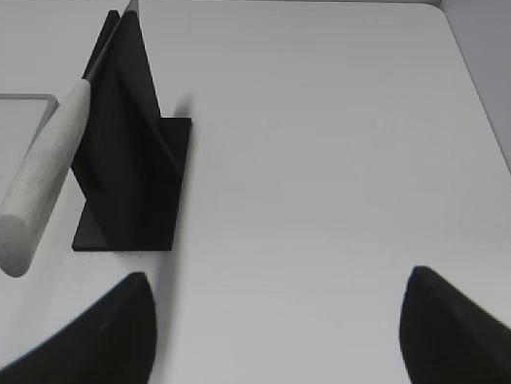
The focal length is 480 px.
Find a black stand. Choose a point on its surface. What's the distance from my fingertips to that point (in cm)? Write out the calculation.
Where the fingertips would meet: at (282, 309), depth ≈ 12.1 cm
Black stand: at (127, 166), depth ≈ 35.5 cm
Ahead = object depth - fingertip depth = 35.5 - 12.1 = 23.4 cm
Right of the fingertips ≈ -11.7 cm
Down from the fingertips ≈ -5.7 cm
Distance = √(ahead² + right² + down²) = √(23.4² + (-11.7)² + (-5.7)²) = 26.8 cm
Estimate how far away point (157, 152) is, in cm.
39.9
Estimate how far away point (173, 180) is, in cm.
41.9
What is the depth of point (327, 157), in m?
0.45
